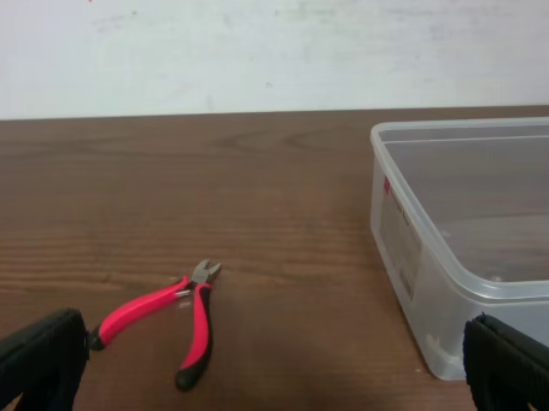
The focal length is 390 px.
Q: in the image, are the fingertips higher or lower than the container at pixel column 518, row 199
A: lower
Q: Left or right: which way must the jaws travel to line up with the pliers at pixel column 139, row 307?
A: left
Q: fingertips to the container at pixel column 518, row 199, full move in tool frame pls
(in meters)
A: 0.238 m to the right, 0.102 m down, 0.274 m forward
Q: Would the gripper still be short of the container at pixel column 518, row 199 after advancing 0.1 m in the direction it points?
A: yes
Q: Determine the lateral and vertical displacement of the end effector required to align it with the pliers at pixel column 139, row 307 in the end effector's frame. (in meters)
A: 0.101 m to the left, 0.129 m down
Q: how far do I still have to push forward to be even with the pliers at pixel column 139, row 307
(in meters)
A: about 0.150 m
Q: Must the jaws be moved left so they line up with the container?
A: no
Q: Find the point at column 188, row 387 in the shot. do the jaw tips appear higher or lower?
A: higher
